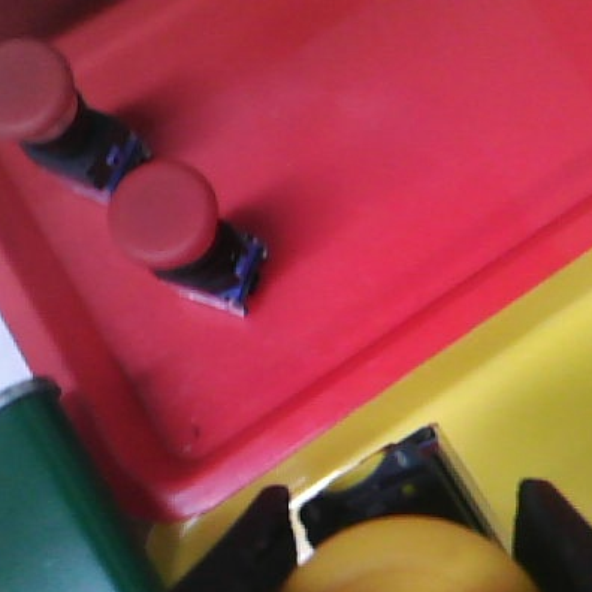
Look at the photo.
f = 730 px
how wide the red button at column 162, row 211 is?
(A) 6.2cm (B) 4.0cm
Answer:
B
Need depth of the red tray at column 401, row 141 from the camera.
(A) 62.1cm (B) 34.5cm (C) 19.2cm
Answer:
B
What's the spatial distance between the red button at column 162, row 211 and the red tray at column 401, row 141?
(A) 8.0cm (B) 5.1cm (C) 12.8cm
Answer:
C
